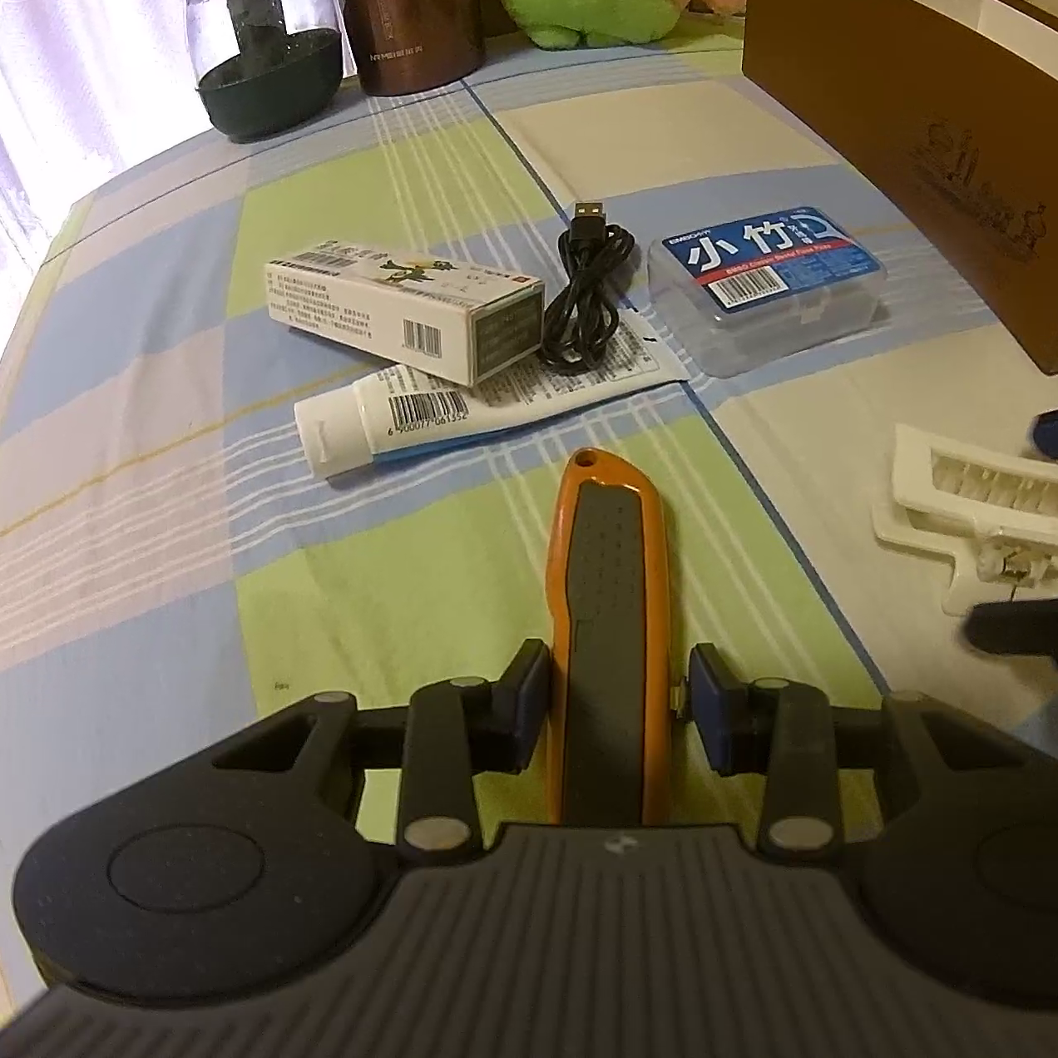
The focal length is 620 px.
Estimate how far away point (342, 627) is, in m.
0.18
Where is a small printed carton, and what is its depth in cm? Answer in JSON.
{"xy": [405, 310], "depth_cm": 19.1}
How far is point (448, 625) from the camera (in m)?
0.18
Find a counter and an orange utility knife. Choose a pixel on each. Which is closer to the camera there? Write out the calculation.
Counter: pixel (139, 560), depth ≈ 18.7 cm
Orange utility knife: pixel (609, 560), depth ≈ 16.3 cm
Comparison: 16.3 < 18.7
Answer: orange utility knife
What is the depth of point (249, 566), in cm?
18.7
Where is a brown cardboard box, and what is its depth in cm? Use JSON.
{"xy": [996, 160], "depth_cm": 20.9}
